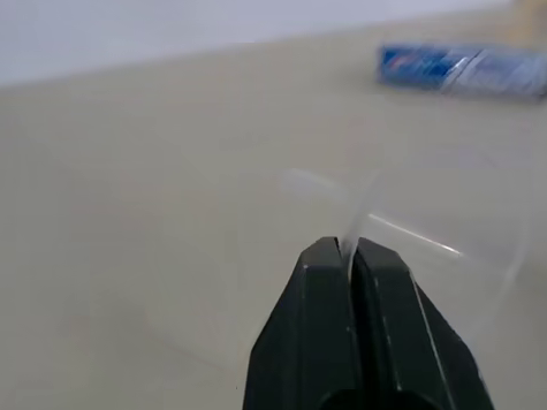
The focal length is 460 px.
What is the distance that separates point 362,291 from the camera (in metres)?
0.07

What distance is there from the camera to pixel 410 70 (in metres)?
0.43

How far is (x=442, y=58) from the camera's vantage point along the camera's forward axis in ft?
1.33

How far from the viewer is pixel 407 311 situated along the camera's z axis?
0.214ft

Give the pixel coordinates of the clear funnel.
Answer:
(448, 249)

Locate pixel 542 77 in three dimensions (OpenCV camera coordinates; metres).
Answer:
(0.223, -0.106, 0.362)

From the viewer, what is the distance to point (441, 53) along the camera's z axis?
0.41 meters

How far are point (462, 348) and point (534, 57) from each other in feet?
1.26

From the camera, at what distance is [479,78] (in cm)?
39.3

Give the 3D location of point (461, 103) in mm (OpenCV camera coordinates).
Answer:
(161, -88, 383)

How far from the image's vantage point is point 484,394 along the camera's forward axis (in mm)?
57

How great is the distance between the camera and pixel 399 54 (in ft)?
1.42
